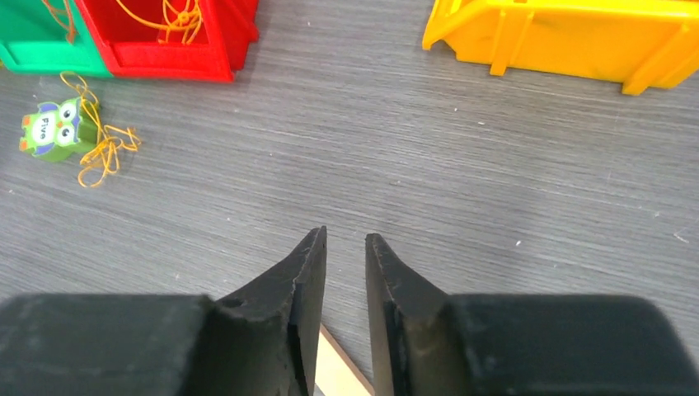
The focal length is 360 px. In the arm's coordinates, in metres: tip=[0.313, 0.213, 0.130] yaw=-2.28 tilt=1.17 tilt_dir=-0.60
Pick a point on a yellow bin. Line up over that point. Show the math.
Yellow bin: at (625, 41)
Spot straight below the gripper: (384, 264)
Error right in the image ~ 0.151 m
Error up in the image ~ 0.120 m
Image right, in the arm's axes = (cos(yaw), sin(yaw)) = (cos(-2.28), sin(-2.28)) = (-0.651, -0.759)
Image up, in the arm's axes = (-sin(yaw), cos(yaw)) = (0.759, -0.651)
Move = error right * image right + error up * image up = 0.151 * (-0.651, -0.759) + 0.120 * (0.759, -0.651) = (-0.007, -0.193) m
Goal = tip + move = (0.313, 0.213) + (-0.007, -0.193) = (0.306, 0.020) m
Distance to move = sqrt((-0.007)**2 + (-0.193)**2) = 0.193 m
Lined up to begin with (within 0.02 m)? 0.193 >= 0.02, so no
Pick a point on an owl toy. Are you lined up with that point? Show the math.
Owl toy: at (59, 128)
Spot straight below the gripper: (384, 264)
Error right in the image ~ -0.295 m
Error up in the image ~ 0.125 m
Image right, in the arm's axes = (cos(yaw), sin(yaw)) = (cos(-2.28), sin(-2.28)) = (-0.651, -0.759)
Image up, in the arm's axes = (-sin(yaw), cos(yaw)) = (0.759, -0.651)
Move = error right * image right + error up * image up = -0.295 * (-0.651, -0.759) + 0.125 * (0.759, -0.651) = (0.287, 0.143) m
Goal = tip + move = (0.313, 0.213) + (0.287, 0.143) = (0.600, 0.356) m
Distance to move = sqrt(0.287**2 + 0.143**2) = 0.321 m
Lined up (within 0.02 m)? 0.321 >= 0.02, so no
